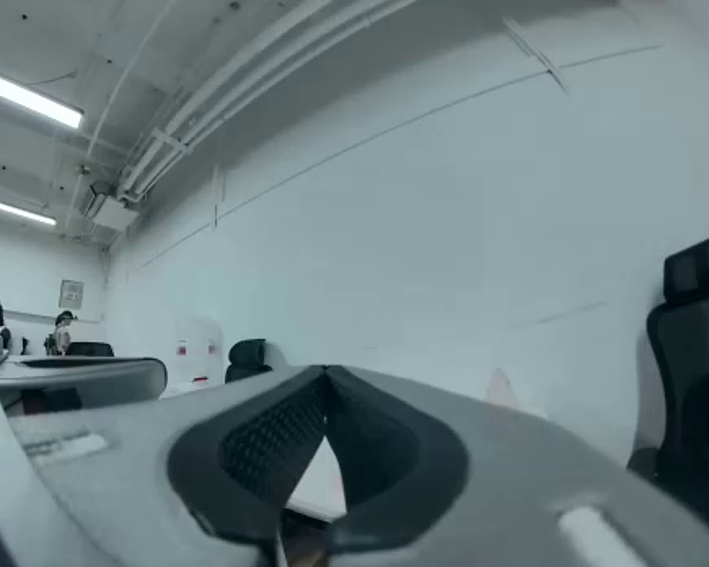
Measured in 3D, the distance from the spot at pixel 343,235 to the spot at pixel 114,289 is 4.5m.
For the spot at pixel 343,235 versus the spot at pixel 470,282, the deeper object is the spot at pixel 343,235.
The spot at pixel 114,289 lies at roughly 3.2m from the camera.
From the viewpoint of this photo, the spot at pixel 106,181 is 2.1m away.
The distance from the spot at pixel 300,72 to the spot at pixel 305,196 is 1.4m.
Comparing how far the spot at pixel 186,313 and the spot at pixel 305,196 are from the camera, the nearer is the spot at pixel 305,196.
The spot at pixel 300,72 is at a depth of 1.7m.
